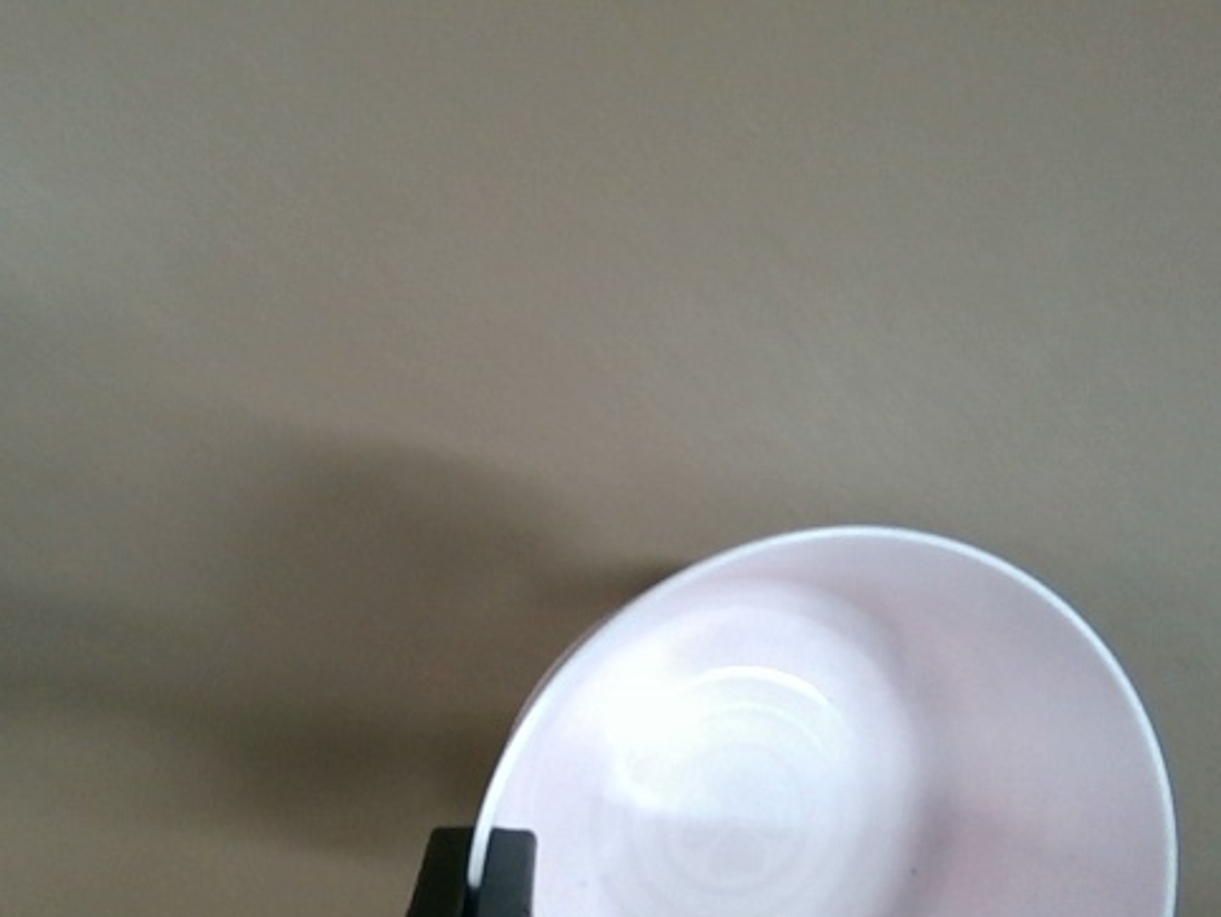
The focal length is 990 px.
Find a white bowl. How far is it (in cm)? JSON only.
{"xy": [847, 771], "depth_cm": 21.1}
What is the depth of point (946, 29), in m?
0.28
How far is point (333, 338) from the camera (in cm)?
27.0
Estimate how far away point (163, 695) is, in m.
0.28
